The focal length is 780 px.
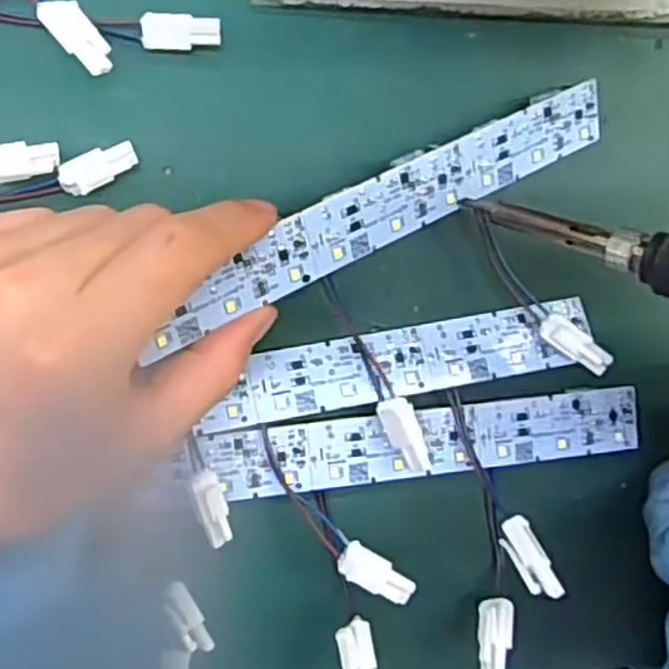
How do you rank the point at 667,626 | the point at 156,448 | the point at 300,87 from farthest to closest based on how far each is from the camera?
1. the point at 667,626
2. the point at 300,87
3. the point at 156,448

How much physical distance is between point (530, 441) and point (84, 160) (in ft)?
0.626

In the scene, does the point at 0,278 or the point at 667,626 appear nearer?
the point at 0,278

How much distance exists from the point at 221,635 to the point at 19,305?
24.7 centimetres

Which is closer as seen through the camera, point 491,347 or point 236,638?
point 491,347

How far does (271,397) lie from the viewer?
270 mm

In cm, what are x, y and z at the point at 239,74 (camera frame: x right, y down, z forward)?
(-3.4, -9.1, 26.5)

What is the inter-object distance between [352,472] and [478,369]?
59mm

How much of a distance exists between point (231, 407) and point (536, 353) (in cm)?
11.3

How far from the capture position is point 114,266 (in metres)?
0.191

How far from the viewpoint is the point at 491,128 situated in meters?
0.273

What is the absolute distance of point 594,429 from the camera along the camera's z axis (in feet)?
1.010

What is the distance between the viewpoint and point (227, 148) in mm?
270

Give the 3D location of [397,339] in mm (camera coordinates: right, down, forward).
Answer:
(22, 1, 285)

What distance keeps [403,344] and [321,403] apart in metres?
0.037

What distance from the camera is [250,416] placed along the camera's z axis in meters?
0.267

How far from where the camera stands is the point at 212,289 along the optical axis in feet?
0.766

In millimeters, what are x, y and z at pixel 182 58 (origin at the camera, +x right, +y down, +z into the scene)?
(-53, -96, 260)

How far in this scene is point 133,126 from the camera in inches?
10.29

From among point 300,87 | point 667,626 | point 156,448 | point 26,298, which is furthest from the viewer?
point 667,626

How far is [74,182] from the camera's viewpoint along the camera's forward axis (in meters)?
0.249

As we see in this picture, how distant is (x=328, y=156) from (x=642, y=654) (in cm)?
23.1

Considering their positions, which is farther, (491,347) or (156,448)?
(491,347)
